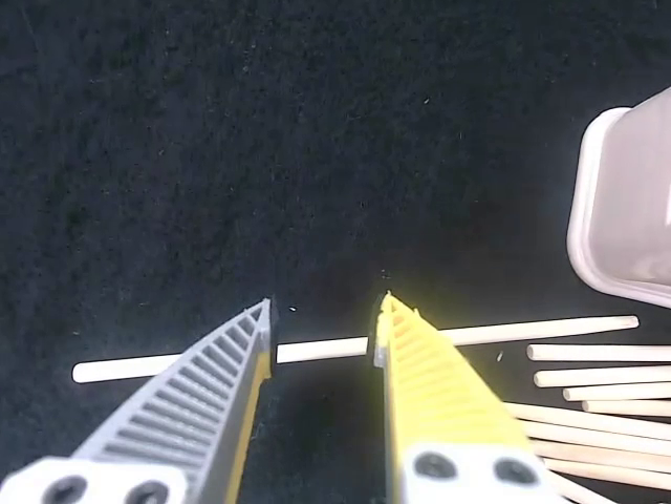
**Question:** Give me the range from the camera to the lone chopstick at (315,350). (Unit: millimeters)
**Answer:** ~165 millimeters

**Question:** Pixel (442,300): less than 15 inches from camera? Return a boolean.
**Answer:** true

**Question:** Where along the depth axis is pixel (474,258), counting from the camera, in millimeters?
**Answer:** ~175 millimeters

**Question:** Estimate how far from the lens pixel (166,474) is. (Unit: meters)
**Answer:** ~0.070 meters

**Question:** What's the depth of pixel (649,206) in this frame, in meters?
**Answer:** ~0.146 meters

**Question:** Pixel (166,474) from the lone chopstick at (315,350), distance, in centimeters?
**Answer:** ~9.8 centimeters

